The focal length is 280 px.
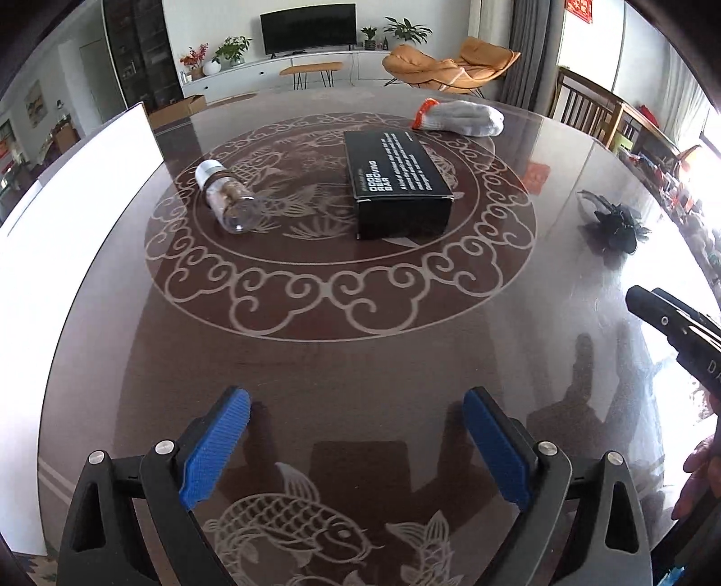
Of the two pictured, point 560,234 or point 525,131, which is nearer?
point 560,234

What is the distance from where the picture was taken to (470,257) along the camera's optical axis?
0.161 meters

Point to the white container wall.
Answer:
(68, 226)

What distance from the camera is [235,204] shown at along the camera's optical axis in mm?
155

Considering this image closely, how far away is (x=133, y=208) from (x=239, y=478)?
0.291m

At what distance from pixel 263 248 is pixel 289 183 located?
0.251 ft

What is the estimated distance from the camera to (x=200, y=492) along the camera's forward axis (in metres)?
0.061

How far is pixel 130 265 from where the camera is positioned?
17.1 centimetres

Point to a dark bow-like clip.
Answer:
[613, 223]

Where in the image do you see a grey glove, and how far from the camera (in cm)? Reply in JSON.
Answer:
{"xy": [460, 118], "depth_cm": 24.2}

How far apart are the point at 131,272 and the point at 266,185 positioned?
0.134 m

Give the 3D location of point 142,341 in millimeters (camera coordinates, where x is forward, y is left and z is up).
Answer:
(136, 131, -19)

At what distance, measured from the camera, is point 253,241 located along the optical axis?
0.173 meters

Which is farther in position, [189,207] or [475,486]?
[189,207]

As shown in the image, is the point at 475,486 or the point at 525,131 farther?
the point at 525,131

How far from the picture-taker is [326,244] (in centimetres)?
16.9

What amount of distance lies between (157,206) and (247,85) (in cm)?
273.4

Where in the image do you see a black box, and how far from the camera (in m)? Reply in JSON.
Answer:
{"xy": [397, 180], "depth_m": 0.150}

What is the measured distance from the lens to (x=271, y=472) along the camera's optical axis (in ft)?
0.335

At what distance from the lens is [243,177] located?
8.67 inches

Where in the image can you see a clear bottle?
(228, 199)

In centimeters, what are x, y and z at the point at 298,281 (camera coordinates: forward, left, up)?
(15.4, 3.1, 1.7)

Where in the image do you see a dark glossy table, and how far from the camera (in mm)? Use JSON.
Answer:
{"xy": [361, 361], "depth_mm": 129}
